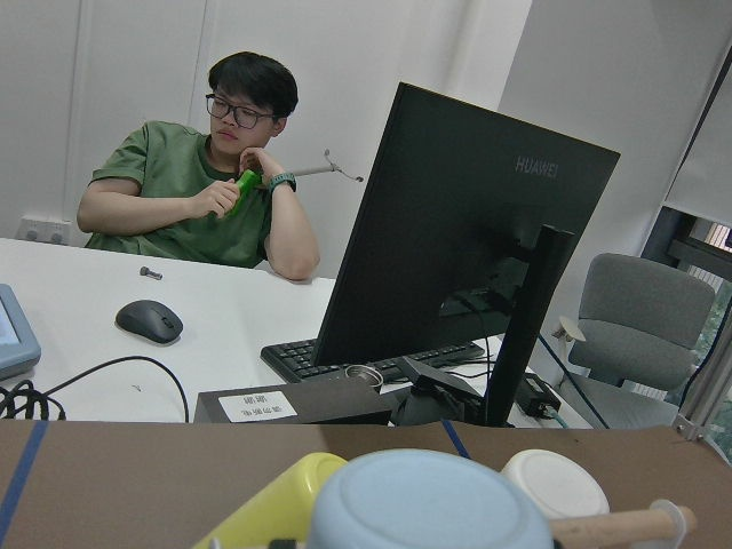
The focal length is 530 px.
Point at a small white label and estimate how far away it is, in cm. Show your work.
Location: (257, 406)
Edges: (224, 410), (289, 404)
Size in the image = √((289 − 224)² + (410 − 404)²) = 65 px
Actual size ≈ 7.6 cm
Depth = focal length × actual size / size in the image = 530 × 7.6 / 65 = 62.0 cm
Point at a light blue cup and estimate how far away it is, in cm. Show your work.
Location: (395, 498)
Edges: (317, 499), (528, 499)
Size in the image = 528 − 317 = 211 px
Actual size ≈ 6.0 cm
Depth = focal length × actual size / size in the image = 530 × 6.0 / 211 = 15.1 cm
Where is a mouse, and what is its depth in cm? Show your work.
Location: (149, 319)
Edges: (121, 308), (181, 331)
Size in the image = √((181 − 121)² + (331 − 308)²) = 64 px
Actual size ≈ 9.8 cm
Depth = focal length × actual size / size in the image = 530 × 9.8 / 64 = 81.2 cm
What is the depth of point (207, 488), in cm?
43.1
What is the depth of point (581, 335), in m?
1.692
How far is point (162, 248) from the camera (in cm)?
121.1
